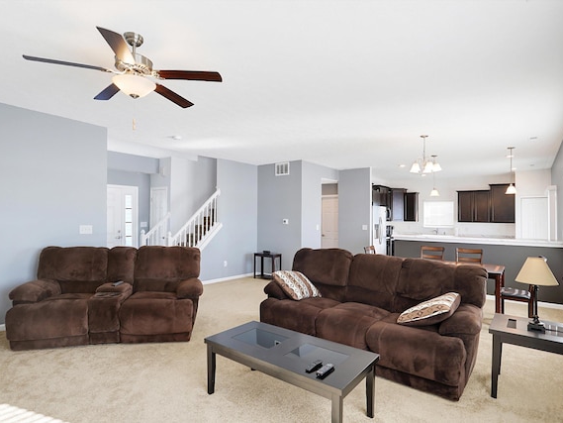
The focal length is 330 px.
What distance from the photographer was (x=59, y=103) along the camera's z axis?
3.78 m

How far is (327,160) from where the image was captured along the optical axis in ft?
23.7

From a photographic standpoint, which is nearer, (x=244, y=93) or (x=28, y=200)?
(x=244, y=93)

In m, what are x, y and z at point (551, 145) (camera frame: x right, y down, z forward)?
(4.48, -1.10, 5.54)

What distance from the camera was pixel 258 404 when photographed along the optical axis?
239 cm

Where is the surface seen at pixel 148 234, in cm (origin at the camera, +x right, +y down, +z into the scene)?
(-264, 45, 647)

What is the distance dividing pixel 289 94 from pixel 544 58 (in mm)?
2156

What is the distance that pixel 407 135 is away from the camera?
4988 millimetres

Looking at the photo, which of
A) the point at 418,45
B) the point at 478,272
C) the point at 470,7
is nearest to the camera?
the point at 470,7

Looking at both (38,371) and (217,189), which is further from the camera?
(217,189)

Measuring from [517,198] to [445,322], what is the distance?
7.44 metres

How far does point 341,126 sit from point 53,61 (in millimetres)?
3388

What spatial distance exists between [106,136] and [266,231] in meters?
3.97

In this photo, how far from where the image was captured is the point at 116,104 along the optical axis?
379cm

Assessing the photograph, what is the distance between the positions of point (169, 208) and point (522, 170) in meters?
8.56

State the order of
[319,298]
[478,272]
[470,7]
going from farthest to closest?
[319,298] → [478,272] → [470,7]

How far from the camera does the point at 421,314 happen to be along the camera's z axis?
2776mm

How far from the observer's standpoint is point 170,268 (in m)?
4.12

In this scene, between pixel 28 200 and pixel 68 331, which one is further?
pixel 28 200

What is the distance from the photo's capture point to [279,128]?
4.69 metres

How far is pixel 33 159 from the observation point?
13.4 feet

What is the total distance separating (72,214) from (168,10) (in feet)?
11.4

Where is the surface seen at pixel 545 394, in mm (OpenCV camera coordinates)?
(2038, 1412, 2573)
